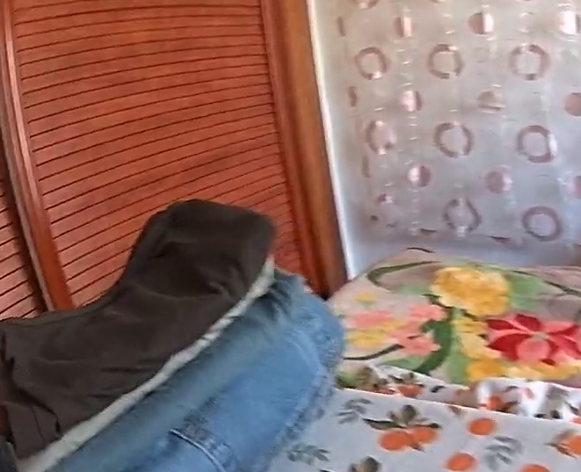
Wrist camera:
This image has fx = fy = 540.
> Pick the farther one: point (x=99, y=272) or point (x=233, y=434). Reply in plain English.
Farther: point (x=99, y=272)
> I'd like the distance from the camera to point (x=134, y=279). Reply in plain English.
About 35.6 centimetres from the camera.
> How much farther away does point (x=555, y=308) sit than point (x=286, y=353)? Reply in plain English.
It's 65.7 centimetres deeper.
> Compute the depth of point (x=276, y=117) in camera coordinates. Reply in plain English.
Roughly 124.4 centimetres.
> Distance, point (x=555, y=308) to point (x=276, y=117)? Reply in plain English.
approx 73.1 centimetres
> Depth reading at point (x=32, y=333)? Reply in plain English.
Close to 32.5 centimetres.
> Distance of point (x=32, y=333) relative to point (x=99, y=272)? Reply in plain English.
I'd say 58.5 centimetres.
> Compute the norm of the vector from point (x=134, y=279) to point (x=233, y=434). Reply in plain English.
Roughly 12.3 centimetres.
